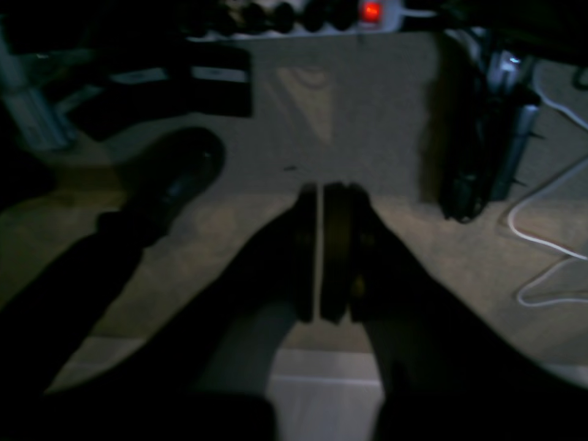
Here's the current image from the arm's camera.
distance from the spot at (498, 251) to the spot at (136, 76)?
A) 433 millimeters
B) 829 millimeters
B
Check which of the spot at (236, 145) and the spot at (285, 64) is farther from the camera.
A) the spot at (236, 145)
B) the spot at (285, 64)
A
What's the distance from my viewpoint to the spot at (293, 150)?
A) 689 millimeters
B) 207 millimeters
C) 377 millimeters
A
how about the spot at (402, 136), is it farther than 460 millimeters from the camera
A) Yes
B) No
A
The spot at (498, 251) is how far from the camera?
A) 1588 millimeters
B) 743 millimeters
B
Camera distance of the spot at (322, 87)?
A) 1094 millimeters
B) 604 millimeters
B
